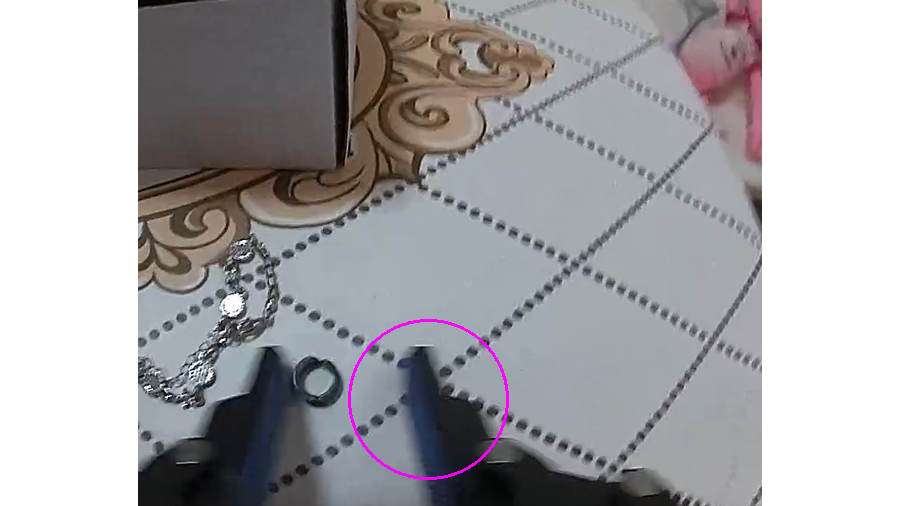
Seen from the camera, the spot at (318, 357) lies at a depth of 12.4 centimetres.
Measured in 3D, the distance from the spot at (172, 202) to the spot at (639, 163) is 17.8 centimetres.
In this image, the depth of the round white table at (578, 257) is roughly 15.6 centimetres.
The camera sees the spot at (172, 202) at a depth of 13.6 centimetres.
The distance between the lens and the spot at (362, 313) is 13.2 centimetres.
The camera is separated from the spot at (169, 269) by 12.6 centimetres.
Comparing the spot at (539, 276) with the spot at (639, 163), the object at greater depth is the spot at (639, 163).
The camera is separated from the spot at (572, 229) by 16.1 centimetres.
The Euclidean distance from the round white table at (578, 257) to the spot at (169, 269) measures 13.2 centimetres.
